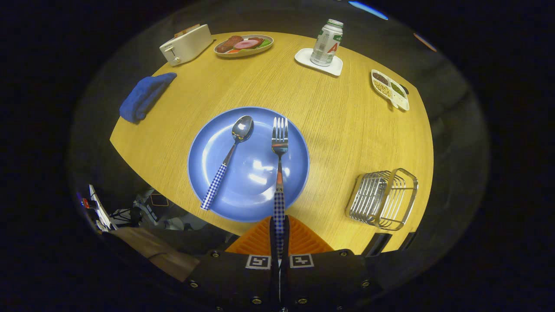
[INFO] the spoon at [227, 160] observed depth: 22.9 cm
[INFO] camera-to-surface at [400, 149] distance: 27.0 cm
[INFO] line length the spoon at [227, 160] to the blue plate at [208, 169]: 4.1 cm
